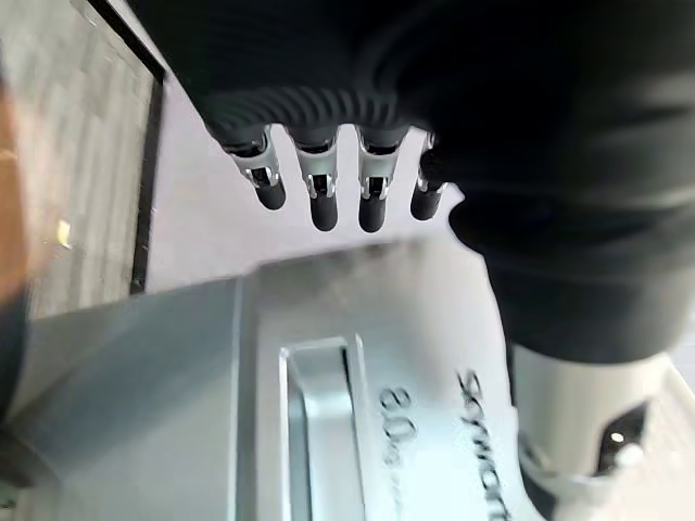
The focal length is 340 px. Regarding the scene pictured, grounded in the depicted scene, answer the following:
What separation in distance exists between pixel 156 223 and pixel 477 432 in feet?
2.83

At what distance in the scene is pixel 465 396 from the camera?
0.580ft

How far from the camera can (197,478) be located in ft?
0.58

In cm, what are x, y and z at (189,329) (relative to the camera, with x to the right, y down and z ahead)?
(-10.1, 3.0, 20.7)

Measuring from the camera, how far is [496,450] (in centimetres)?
16.6

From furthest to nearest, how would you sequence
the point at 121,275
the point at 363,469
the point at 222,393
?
1. the point at 121,275
2. the point at 222,393
3. the point at 363,469

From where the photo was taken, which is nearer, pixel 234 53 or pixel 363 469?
pixel 234 53

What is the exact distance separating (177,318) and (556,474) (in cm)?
20.5

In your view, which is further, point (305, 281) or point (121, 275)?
point (121, 275)

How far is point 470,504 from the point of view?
15.8 centimetres

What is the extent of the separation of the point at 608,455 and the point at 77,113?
99.4 cm

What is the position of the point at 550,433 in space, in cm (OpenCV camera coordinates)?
(4.7, 3.7, 8.2)

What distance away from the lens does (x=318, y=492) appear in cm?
16.7

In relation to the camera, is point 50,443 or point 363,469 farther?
point 50,443

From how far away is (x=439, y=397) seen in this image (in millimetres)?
178

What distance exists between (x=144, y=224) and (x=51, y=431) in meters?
0.73

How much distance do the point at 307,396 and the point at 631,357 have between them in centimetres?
15.1

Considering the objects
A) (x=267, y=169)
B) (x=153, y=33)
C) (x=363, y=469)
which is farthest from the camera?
(x=363, y=469)

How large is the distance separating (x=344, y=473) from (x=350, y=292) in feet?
0.31

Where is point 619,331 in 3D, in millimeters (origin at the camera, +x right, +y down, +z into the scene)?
(49, 10, 64)

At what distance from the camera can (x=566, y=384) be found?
7.4cm

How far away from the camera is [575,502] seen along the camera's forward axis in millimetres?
88

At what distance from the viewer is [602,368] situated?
0.226 ft
